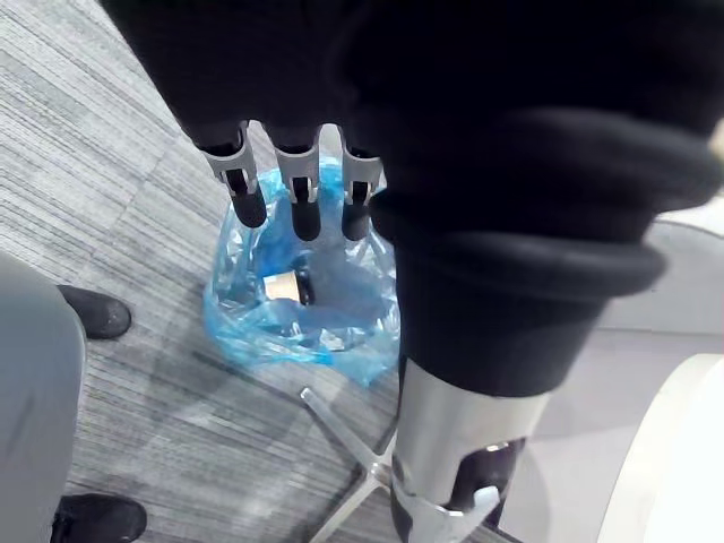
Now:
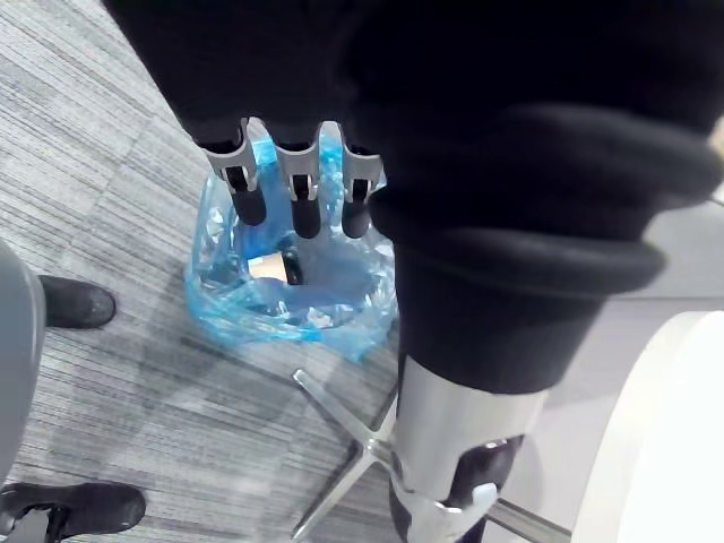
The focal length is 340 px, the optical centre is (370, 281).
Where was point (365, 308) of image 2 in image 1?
[377, 332]
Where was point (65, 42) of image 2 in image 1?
[98, 63]
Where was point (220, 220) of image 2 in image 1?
[239, 240]
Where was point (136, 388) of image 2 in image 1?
[146, 400]
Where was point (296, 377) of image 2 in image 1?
[303, 395]
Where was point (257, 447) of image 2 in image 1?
[260, 465]
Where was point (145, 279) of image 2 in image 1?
[161, 293]
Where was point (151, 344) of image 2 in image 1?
[163, 356]
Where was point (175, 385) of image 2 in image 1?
[184, 398]
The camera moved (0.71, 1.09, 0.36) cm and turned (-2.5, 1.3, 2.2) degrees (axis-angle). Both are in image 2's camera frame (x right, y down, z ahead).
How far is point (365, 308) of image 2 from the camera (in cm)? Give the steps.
In image 1: (377, 332)
Lens distortion: small
Without the rotation = (377, 332) rotated by (2.5, -1.3, -2.2) degrees = (371, 317)
Shift in y = 317 - 308 = 9 px, too small to triangulate
Depth by eye: about 43.2 cm
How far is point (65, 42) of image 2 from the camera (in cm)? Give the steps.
In image 1: (98, 63)
Lens distortion: small
Without the rotation = (98, 63) rotated by (2.5, -1.3, -2.2) degrees = (68, 48)
Shift in y = 48 - 42 = 6 px, too small to triangulate
Depth by eye: about 46.9 cm
